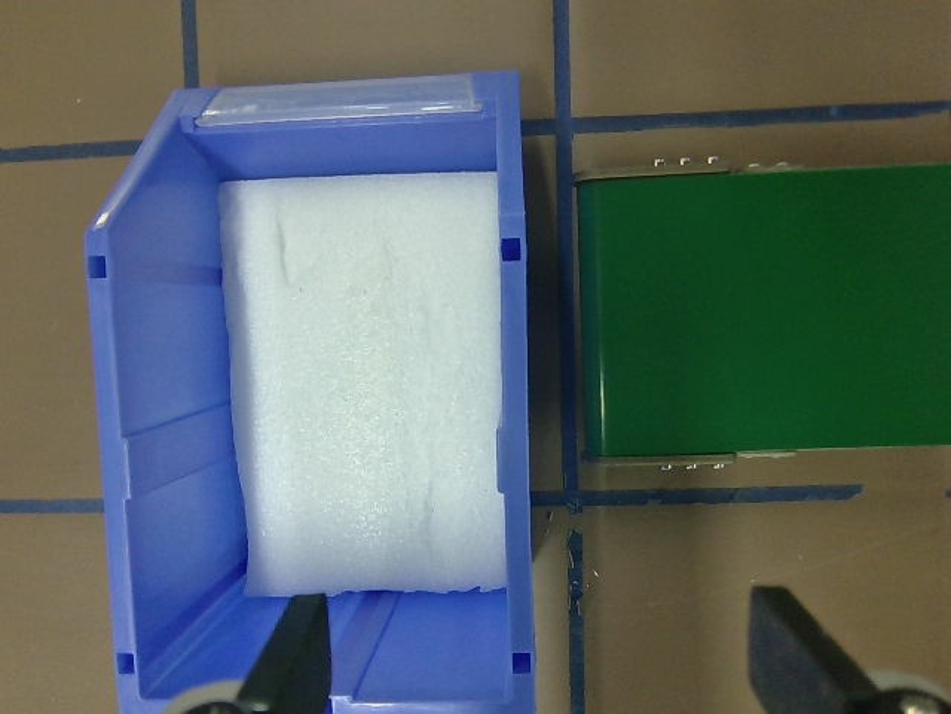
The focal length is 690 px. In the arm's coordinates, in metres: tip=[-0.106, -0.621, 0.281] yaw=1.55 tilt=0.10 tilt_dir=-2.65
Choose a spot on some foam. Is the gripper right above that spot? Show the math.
Foam: at (364, 304)
Spot straight below the gripper: (525, 477)
Gap right in the picture ≈ -0.095 m
Gap up in the picture ≈ 0.086 m
Picture right, in the arm's axes = (cos(yaw), sin(yaw)) = (cos(1.55), sin(1.55)) = (0.021, 1.000)
Picture up, in the arm's axes = (-sin(yaw), cos(yaw)) = (-1.000, 0.021)
Move = gap right × picture right + gap up × picture up = -0.095 × (0.021, 1.000) + 0.086 × (-1.000, 0.021) = (-0.088, -0.093) m
New position = tip + move = (-0.106, -0.621) + (-0.088, -0.093) = (-0.194, -0.714) m
Distance to move = √((-0.088)² + (-0.093)²) = 0.128 m
Lined up (within 0.02 m)? 0.128 ≥ 0.02, so no
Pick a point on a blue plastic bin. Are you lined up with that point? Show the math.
Blue plastic bin: at (410, 650)
Spot straight below the gripper: (525, 477)
Gap right in the picture ≈ -0.063 m
Gap up in the picture ≈ -0.103 m
Picture right, in the arm's axes = (cos(yaw), sin(yaw)) = (cos(1.55), sin(1.55)) = (0.021, 1.000)
Picture up, in the arm's axes = (-sin(yaw), cos(yaw)) = (-1.000, 0.021)
Move = gap right × picture right + gap up × picture up = -0.063 × (0.021, 1.000) + (-0.103) × (-1.000, 0.021) = (0.102, -0.065) m
New position = tip + move = (-0.106, -0.621) + (0.102, -0.065) = (-0.004, -0.686) m
Distance to move = √(0.102² + (-0.065)²) = 0.121 m
Lined up (within 0.02 m)? 0.121 ≥ 0.02, so no
